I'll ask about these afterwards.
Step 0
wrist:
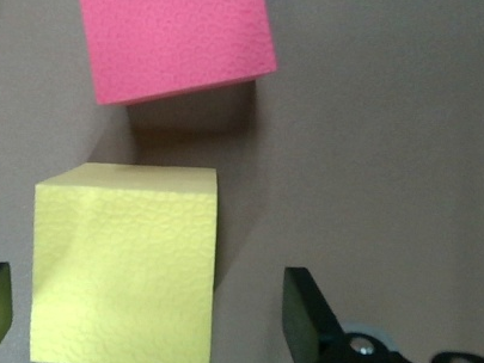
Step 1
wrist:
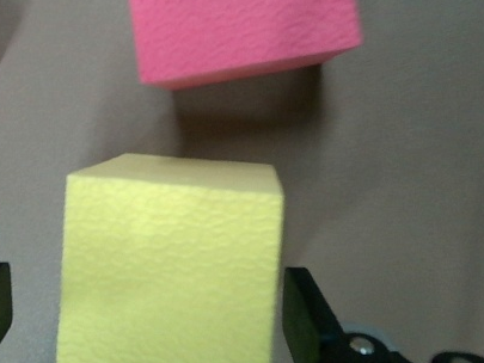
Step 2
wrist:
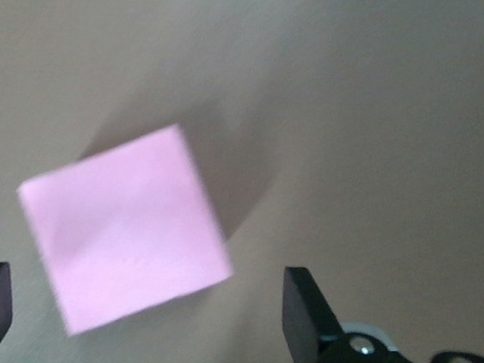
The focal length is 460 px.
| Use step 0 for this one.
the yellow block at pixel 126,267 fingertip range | 2.1cm. |
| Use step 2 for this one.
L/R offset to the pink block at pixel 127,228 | 0.8cm to the left. |
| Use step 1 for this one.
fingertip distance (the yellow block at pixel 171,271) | 4.5cm. |
